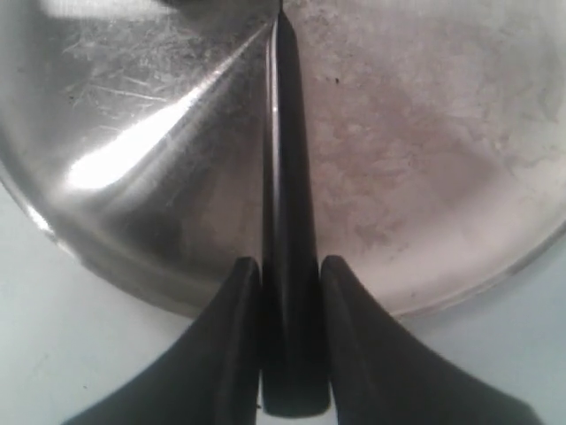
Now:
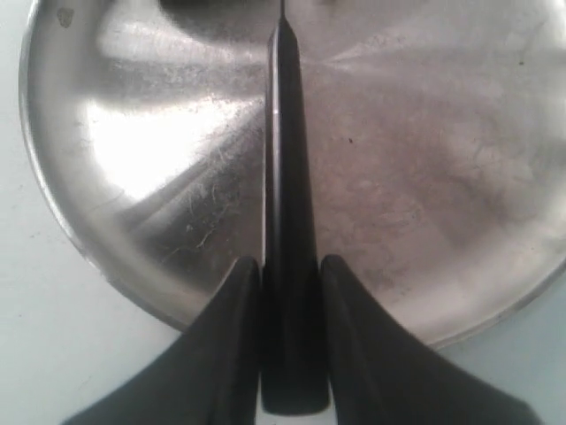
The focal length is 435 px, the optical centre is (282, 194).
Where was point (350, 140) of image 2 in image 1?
[336, 80]
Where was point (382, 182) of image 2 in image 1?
[374, 126]
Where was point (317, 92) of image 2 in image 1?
[297, 27]
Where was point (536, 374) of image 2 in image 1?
[551, 332]
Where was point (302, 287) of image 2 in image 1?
on the gripper
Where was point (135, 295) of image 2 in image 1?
[93, 262]
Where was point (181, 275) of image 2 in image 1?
[147, 239]
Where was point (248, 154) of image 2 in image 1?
[224, 100]
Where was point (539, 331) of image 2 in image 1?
[553, 285]
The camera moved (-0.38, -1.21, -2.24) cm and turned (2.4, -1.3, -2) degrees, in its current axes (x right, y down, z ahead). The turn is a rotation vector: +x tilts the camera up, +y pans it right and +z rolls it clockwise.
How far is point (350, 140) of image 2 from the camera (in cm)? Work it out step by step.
In image 1: (336, 80)
Lens distortion: small
Corrected for the turn = (336, 80) rotated by (-2.4, 1.3, 2) degrees = (349, 101)
Parallax in y = 101 − 140 = -39 px
Pixels from centre = 101 − 194 = -93 px
Depth = (focal length × move down − pixels from centre × move ahead) / parallax = (435 × (-1.21) − (-93) × (-2.24)) / (-39) = (-526.35 − 208.32) / (-39) = -734.67 / (-39) = 18.8 cm
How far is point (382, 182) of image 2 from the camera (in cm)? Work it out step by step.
In image 1: (374, 126)
Lens distortion: small
Corrected for the turn = (374, 126) rotated by (-2.4, 1.3, 2) degrees = (386, 148)
Parallax in y = 148 − 182 = -34 px
Pixels from centre = 148 − 194 = -46 px
Depth = (focal length × move down − pixels from centre × move ahead) / parallax = (435 × (-1.21) − (-46) × (-2.24)) / (-34) = (-526.35 − 103.04) / (-34) = -629.39 / (-34) = 18.5 cm
